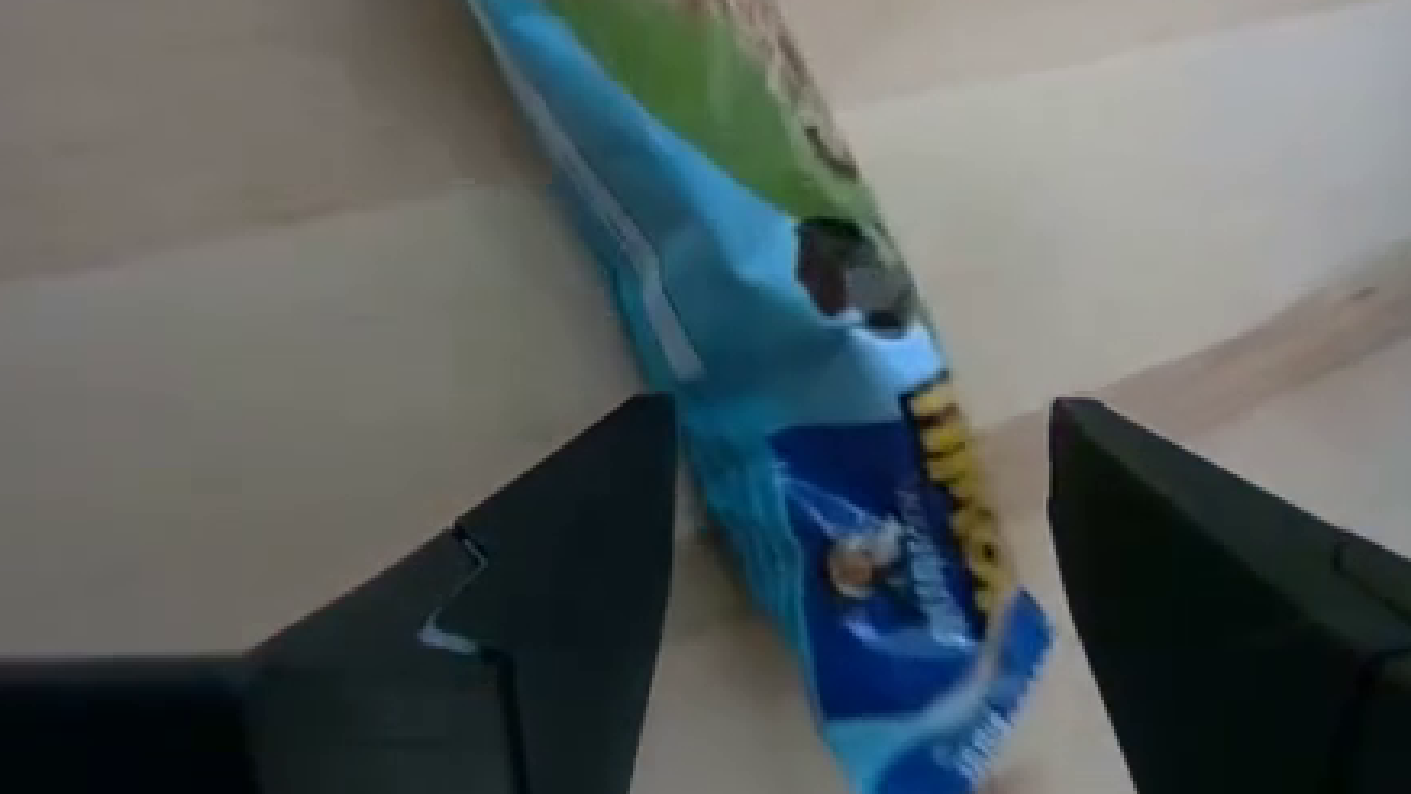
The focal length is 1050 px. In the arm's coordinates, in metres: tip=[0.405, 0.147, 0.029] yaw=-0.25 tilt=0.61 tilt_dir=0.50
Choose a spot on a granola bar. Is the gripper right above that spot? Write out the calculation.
Granola bar: pixel (695, 185)
Going straight down, the gripper lands at: (864, 440)
Offset right in the image ≈ -0.021 m
Offset up in the image ≈ 0.025 m
Image right, in the arm's axes = (cos(yaw), sin(yaw)) = (cos(-0.25), sin(-0.25)) = (0.969, -0.247)
Image up, in the arm's axes = (-sin(yaw), cos(yaw)) = (0.247, 0.969)
Move = offset right · image right + offset up · image up = -0.021 · (0.969, -0.247) + 0.025 · (0.247, 0.969) = (-0.014, 0.029) m
Target = tip + move = (0.405, 0.147) + (-0.014, 0.029) = (0.391, 0.176) m
Length of the move = √((-0.014)² + 0.029²) = 0.032 m
Lined up (within 0.02 m)? 0.032 ≥ 0.02, so no
